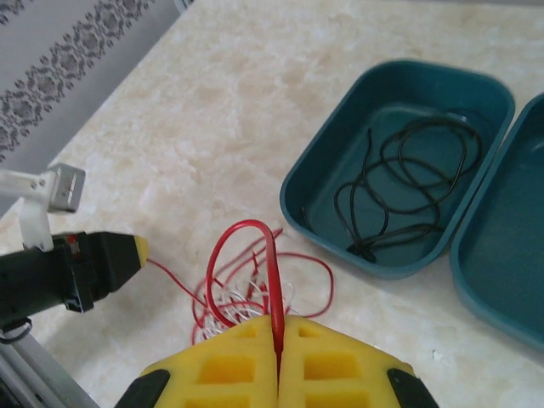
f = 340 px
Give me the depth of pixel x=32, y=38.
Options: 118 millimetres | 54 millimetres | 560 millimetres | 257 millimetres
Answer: 560 millimetres
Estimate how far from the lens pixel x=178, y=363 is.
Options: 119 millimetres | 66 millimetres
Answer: 66 millimetres
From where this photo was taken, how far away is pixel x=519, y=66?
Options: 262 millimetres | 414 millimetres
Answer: 414 millimetres
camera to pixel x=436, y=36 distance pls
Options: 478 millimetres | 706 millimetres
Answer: 478 millimetres
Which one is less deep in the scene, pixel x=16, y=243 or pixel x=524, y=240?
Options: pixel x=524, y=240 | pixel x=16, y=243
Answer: pixel x=524, y=240
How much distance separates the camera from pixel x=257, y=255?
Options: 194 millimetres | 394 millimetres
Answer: 394 millimetres
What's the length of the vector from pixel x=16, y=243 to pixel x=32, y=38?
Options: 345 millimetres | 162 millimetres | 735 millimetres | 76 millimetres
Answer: 345 millimetres
